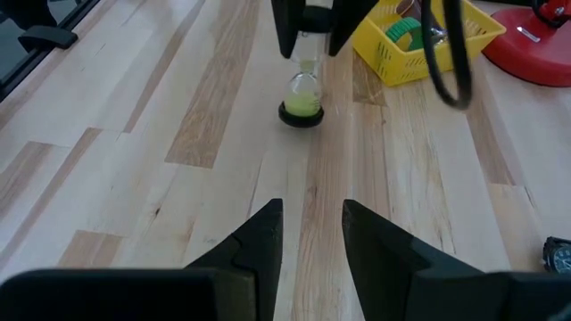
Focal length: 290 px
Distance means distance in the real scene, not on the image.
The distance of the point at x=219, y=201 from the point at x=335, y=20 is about 177mm.
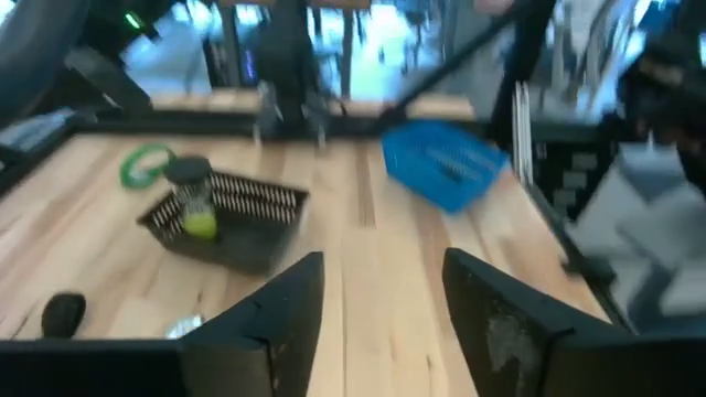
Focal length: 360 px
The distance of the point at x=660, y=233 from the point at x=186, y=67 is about 3394mm.
